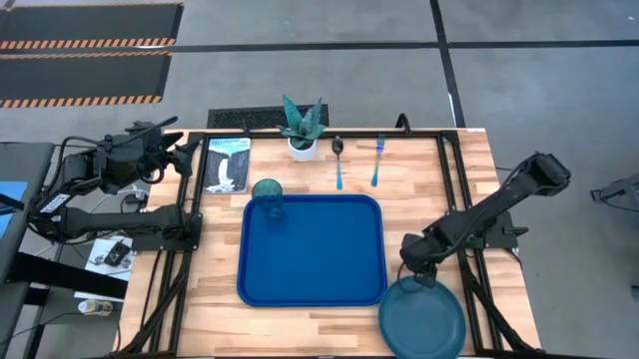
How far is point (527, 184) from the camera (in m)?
0.66
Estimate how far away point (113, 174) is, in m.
0.61
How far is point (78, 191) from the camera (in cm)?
61.0
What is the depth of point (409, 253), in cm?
76.3
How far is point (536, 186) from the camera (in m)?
0.66
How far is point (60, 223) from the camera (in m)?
0.75
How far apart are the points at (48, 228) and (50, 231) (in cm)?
0.9
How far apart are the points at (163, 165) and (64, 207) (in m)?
0.29
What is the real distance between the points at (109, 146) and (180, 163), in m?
0.13
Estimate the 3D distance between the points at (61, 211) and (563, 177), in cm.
115.0
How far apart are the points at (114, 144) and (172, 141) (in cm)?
19.8
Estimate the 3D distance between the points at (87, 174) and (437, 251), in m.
0.76
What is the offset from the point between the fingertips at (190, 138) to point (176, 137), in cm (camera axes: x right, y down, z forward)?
-3.3, -0.2, -0.5
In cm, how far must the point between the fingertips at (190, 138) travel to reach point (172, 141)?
4.3
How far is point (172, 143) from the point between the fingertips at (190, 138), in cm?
4.4
